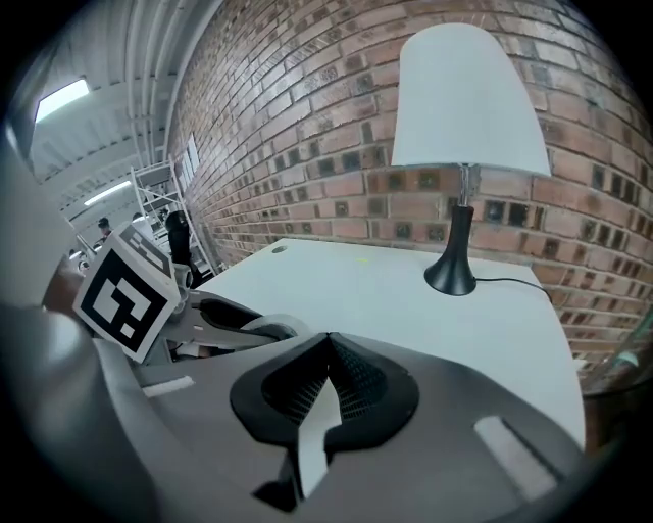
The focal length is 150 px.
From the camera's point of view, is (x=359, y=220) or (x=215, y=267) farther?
(x=215, y=267)

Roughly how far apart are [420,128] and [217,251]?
1.894 metres

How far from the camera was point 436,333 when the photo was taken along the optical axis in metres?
0.167

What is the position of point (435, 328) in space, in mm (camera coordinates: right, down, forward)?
(144, 95, 174)

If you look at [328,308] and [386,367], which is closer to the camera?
[386,367]

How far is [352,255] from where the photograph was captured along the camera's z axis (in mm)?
393

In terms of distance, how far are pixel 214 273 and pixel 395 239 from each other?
2.694 m

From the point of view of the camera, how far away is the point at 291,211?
0.542 meters

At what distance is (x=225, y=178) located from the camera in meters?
0.710

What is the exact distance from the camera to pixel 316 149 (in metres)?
0.370

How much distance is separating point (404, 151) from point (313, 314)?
262 millimetres

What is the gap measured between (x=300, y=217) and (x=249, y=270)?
0.813 feet

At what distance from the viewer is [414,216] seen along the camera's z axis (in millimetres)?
321

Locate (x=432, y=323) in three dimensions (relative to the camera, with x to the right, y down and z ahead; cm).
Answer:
(14.4, 9.0, 18.2)

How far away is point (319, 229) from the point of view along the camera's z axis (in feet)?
1.653

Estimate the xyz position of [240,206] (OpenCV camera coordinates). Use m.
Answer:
(-0.481, -0.282, 0.747)

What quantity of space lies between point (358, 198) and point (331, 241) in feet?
0.567

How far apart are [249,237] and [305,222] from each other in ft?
1.636

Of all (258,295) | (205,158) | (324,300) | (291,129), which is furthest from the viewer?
(205,158)

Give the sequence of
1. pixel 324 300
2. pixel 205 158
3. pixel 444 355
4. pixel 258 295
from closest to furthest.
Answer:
pixel 444 355 < pixel 324 300 < pixel 258 295 < pixel 205 158

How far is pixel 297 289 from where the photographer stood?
1.024 ft

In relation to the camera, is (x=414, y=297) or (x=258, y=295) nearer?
(x=414, y=297)

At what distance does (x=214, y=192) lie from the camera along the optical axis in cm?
87.7
